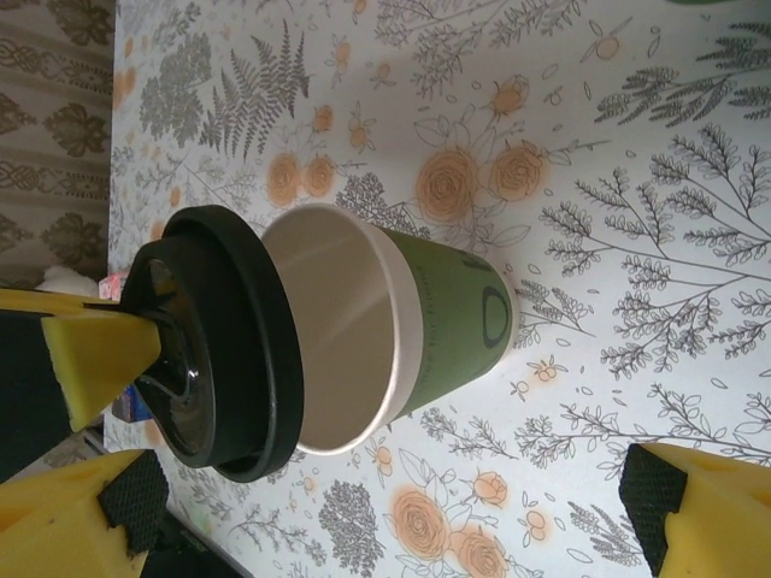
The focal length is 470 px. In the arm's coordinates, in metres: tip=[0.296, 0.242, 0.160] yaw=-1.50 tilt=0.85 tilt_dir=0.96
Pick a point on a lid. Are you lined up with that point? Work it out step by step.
Lid: pixel (223, 391)
Where the gripper would land, going straight down: (616, 379)
Error right in the picture ≈ -0.050 m
Error up in the picture ≈ 0.012 m, after correcting for the viewing angle (in raw pixels, the point is below the landing spot)
Picture right, in the arm's axes = (cos(yaw), sin(yaw)) = (cos(-1.50), sin(-1.50)) = (0.071, -0.997)
Picture up, in the arm's axes = (-sin(yaw), cos(yaw)) = (0.997, 0.071)
Move = error right × picture right + error up × picture up = -0.050 × (0.071, -0.997) + 0.012 × (0.997, 0.071) = (0.008, 0.051) m
Goal = tip + move = (0.296, 0.242) + (0.008, 0.051) = (0.304, 0.293) m
Length of the move = √(0.008² + 0.051²) = 0.052 m
Lined up (within 0.02 m)? 0.052 ≥ 0.02, so no
